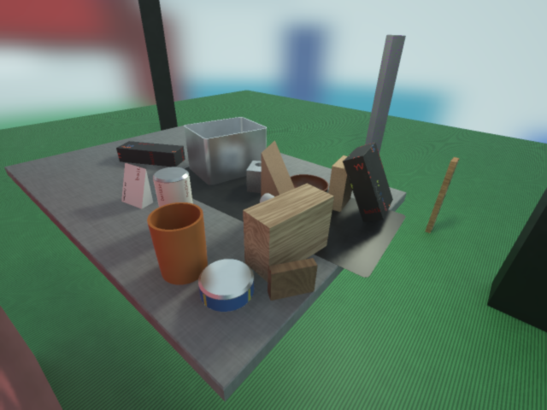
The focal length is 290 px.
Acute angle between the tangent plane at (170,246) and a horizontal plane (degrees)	89
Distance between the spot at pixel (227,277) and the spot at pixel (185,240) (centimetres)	8
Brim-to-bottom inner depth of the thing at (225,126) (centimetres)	13
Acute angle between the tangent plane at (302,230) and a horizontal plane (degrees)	90
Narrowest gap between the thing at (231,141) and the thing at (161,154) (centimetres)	4
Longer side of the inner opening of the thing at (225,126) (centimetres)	19
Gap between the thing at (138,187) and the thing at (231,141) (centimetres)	15
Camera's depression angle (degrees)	31
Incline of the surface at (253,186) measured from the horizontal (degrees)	90
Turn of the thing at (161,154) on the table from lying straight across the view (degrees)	10
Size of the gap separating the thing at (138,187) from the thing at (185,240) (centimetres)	21
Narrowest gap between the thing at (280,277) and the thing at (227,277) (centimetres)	2
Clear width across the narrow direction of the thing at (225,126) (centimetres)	14
